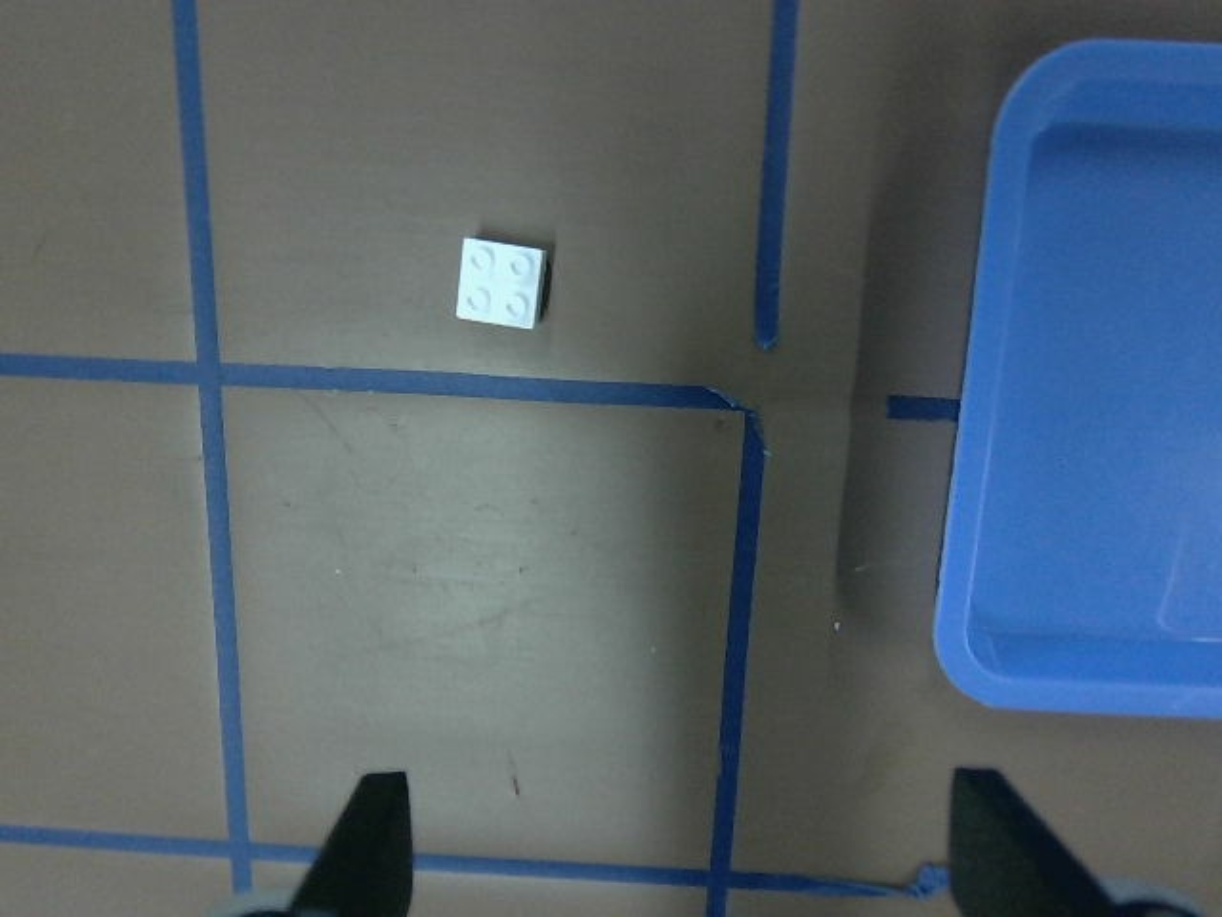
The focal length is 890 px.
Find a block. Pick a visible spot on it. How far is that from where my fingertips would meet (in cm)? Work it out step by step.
Where the fingertips would meet: at (684, 779), depth ≈ 16.0 cm
Block: at (503, 276), depth ≈ 36.3 cm
Ahead = object depth - fingertip depth = 36.3 - 16.0 = 20.3 cm
Right of the fingertips ≈ -5.9 cm
Down from the fingertips ≈ -13.4 cm
Straight-line distance = √(ahead² + right² + down²) = √(20.3² + (-5.9)² + (-13.4)²) = 25.0 cm
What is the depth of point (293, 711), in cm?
43.2
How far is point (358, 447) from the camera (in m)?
0.40
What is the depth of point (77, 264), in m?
0.38
